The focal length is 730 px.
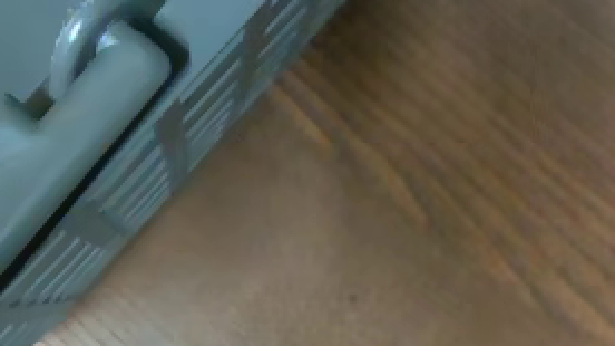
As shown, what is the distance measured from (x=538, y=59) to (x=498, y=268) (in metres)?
0.115

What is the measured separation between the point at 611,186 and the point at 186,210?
0.738 ft

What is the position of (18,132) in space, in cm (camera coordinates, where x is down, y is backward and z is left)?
(-0.8, -13.9, 5.7)

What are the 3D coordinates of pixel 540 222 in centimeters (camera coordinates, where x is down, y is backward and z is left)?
(2.7, -38.9, -12.1)

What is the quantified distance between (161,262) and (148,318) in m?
0.029

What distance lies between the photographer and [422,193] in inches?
15.12

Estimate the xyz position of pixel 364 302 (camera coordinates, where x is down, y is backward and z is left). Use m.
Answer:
(0.066, -0.369, -0.029)

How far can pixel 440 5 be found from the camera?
15.99 inches

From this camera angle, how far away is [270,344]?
35.8cm

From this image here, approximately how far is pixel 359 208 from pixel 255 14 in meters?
0.219

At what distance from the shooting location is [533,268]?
384mm

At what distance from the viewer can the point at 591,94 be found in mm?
407

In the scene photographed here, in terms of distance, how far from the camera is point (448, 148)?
0.391m

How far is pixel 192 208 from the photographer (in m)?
0.366

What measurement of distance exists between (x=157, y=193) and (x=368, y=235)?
13.0 centimetres

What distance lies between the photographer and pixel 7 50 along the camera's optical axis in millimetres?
370

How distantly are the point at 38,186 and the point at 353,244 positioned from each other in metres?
0.250

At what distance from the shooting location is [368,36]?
397mm
